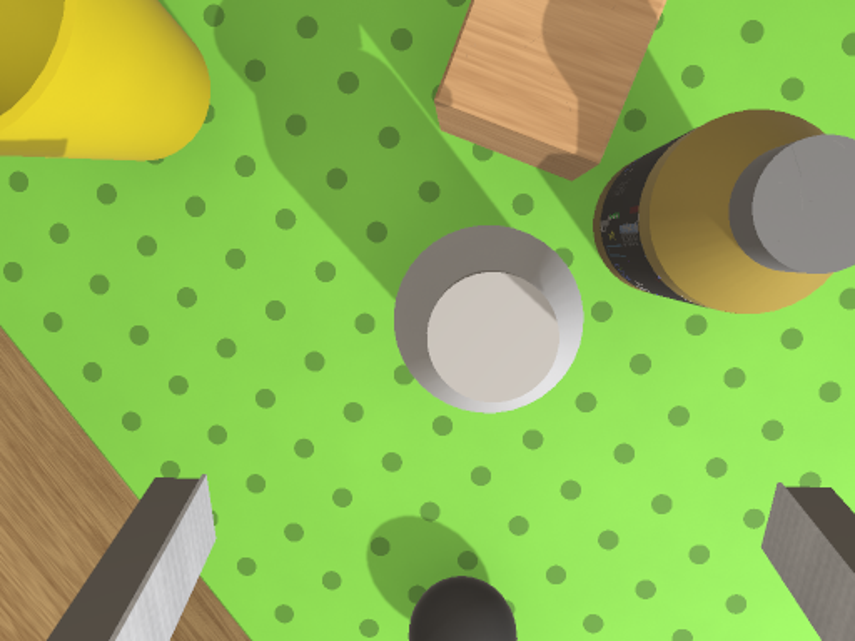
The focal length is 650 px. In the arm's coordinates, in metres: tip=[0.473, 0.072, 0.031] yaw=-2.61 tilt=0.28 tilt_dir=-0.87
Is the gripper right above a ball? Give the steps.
Ball: pixel (461, 613)
Going straight down, the gripper lands at: (480, 412)
Offset right in the image ≈ -0.003 m
Offset up in the image ≈ -0.089 m
Image right, in the arm's axes = (cos(yaw), sin(yaw)) = (cos(-2.61), sin(-2.61)) = (-0.862, -0.507)
Image up, in the arm's axes = (-sin(yaw), cos(yaw)) = (0.507, -0.862)
Move = offset right * image right + offset up * image up = -0.003 * (-0.862, -0.507) + (-0.089) * (0.507, -0.862) = (-0.043, 0.078) m
New position = tip + move = (0.473, 0.072) + (-0.043, 0.078) = (0.430, 0.150) m
Distance to move = sqrt((-0.043)^2 + 0.078^2) = 0.089 m
Lined up (within 0.02 m)? 0.089 >= 0.02, so no
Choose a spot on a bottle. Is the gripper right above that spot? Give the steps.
Bottle: pixel (488, 319)
Going straight down, the gripper lands at: (480, 412)
Offset right in the image ≈ 0.001 m
Offset up in the image ≈ 0.031 m
Image right, in the arm's axes = (cos(yaw), sin(yaw)) = (cos(-2.61), sin(-2.61)) = (-0.862, -0.507)
Image up, in the arm's axes = (-sin(yaw), cos(yaw)) = (0.507, -0.862)
Move = offset right * image right + offset up * image up = 0.001 * (-0.862, -0.507) + 0.031 * (0.507, -0.862) = (0.015, -0.027) m
New position = tip + move = (0.473, 0.072) + (0.015, -0.027) = (0.488, 0.045) m
Distance to move = sqrt(0.015^2 + (-0.027)^2) = 0.031 m
Lined up (within 0.02 m)? 0.031 >= 0.02, so no
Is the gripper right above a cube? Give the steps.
Cube: pixel (545, 77)
Going straight down, the gripper lands at: (480, 412)
Offset right in the image ≈ 0.019 m
Offset up in the image ≈ 0.099 m
Image right, in the arm's axes = (cos(yaw), sin(yaw)) = (cos(-2.61), sin(-2.61)) = (-0.862, -0.507)
Image up, in the arm's axes = (-sin(yaw), cos(yaw)) = (0.507, -0.862)
Move = offset right * image right + offset up * image up = 0.019 * (-0.862, -0.507) + 0.099 * (0.507, -0.862) = (0.034, -0.095) m
New position = tip + move = (0.473, 0.072) + (0.034, -0.095) = (0.507, -0.023) m
Distance to move = sqrt(0.034^2 + (-0.095)^2) = 0.101 m
Lined up (within 0.02 m)? 0.101 >= 0.02, so no
